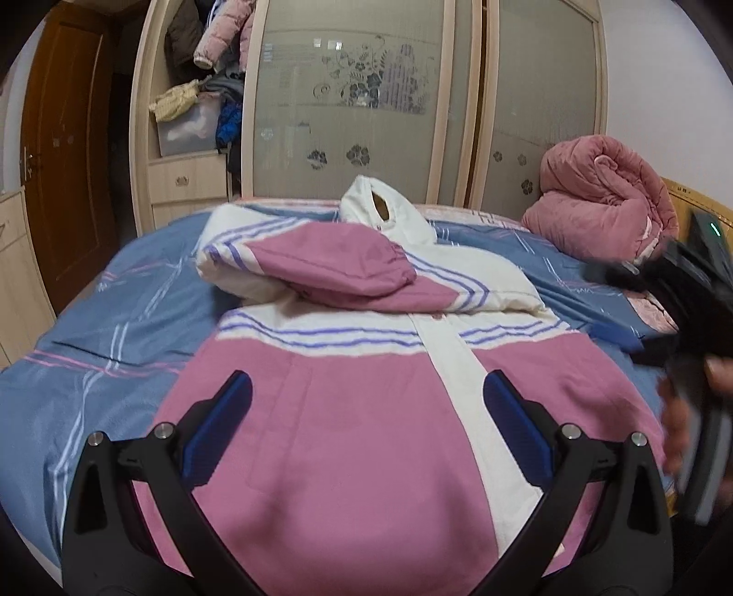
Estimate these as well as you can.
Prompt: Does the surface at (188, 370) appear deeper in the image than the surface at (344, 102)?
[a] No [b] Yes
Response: a

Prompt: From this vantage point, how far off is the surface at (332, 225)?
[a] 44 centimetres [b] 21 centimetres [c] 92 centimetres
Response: a

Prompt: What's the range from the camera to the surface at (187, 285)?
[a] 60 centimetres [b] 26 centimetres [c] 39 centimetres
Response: c

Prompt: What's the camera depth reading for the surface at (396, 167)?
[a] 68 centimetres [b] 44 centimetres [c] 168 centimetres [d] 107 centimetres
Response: d

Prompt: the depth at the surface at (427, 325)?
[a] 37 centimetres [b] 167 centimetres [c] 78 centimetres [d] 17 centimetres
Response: a

